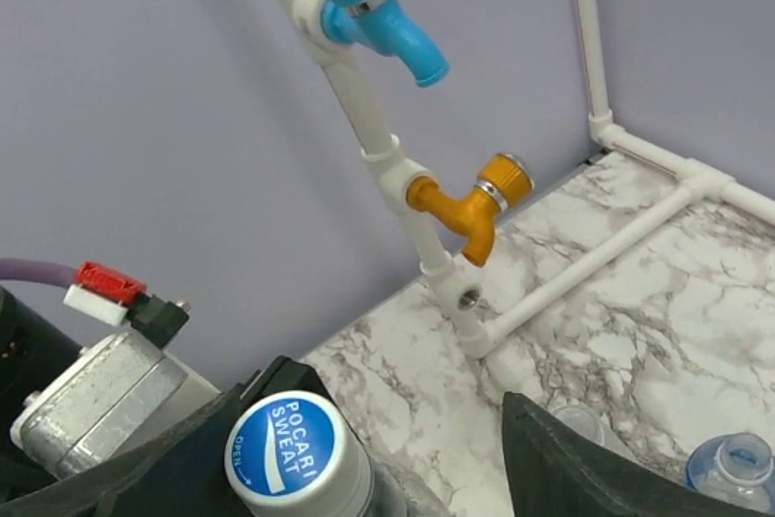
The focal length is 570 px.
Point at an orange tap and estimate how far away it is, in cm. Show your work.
Position in the image: (503, 184)
Endpoints: (446, 225), (510, 156)
Apparent size = √((510 − 446)² + (225 − 156)²) = 94 px
Real size ≈ 6.8 cm
Depth = focal length × real size / apparent size = 570 × 6.8 / 94 = 41.2 cm
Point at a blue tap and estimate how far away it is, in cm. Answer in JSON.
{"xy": [364, 15], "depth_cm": 29.8}
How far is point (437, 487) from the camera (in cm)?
63.4
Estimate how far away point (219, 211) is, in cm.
66.5
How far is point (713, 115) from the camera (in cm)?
67.2
